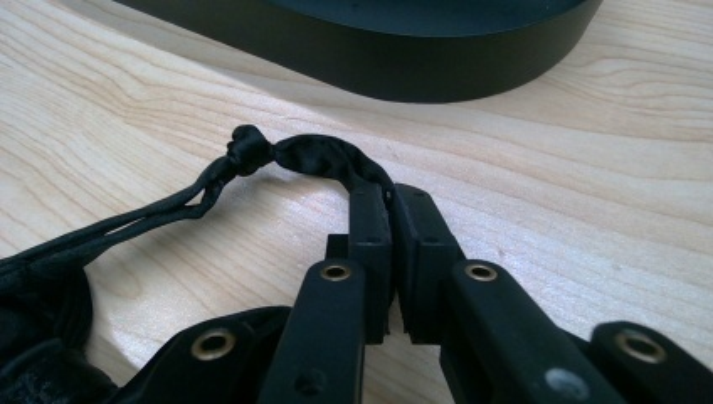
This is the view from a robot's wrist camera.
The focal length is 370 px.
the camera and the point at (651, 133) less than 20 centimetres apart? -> Yes
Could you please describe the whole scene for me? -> A black gripper reaches in from the bottom of the view, with its two fingers pinching a piece of shiny black fabric that has a knotted cord. The cord leads to more dark material at the lower left. Everything is over a light wood-grain surface, and part of a dark object with a rounded edge is visible at the top.
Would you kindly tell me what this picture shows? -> It shows a black gripper holding a knotted piece of black, fabric-like material above a light wood-grain surface.
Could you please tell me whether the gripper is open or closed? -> The gripper is closed on a piece of black material.
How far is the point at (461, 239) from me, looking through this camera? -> Around 11.3 centimetres
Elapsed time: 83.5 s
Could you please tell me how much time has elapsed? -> The elapsed time is 83.5 s.
